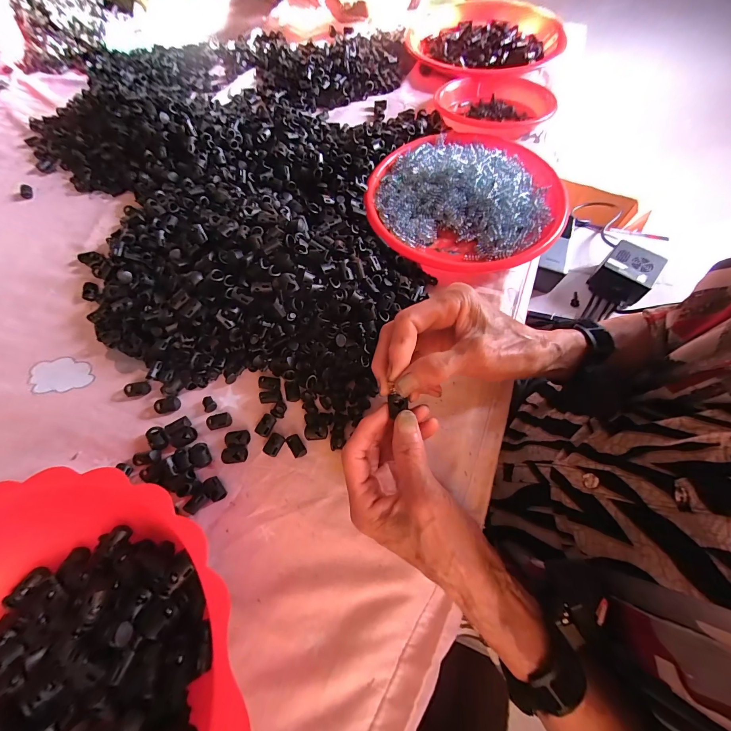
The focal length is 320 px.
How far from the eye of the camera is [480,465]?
0.284 metres

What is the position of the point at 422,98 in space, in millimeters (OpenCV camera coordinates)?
(92, -428, 508)

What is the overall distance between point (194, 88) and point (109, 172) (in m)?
0.247

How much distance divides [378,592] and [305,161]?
0.475 metres

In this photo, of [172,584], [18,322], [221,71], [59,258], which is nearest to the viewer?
[172,584]

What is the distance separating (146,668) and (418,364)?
25.5cm

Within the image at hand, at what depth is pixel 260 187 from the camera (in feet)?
1.318

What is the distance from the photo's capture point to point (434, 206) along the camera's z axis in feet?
1.211

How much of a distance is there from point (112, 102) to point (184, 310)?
0.379m

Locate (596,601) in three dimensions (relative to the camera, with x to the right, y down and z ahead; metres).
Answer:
(0.161, 0.165, 0.221)

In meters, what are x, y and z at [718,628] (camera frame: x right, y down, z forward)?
(0.179, 0.134, 0.161)

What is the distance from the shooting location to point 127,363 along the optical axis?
1.073ft

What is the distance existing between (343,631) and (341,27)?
3.037 ft

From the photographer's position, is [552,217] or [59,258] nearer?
[552,217]

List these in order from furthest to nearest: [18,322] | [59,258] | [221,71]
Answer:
[221,71] > [59,258] > [18,322]

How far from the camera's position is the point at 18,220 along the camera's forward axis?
432 mm

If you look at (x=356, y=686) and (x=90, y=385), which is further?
(x=90, y=385)

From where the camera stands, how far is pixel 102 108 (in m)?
0.445

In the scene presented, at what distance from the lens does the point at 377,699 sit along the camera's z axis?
21.7 cm

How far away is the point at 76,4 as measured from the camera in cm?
64.4

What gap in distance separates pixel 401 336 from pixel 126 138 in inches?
18.87

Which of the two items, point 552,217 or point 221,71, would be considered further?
point 221,71

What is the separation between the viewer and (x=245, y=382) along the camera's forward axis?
31.3 cm
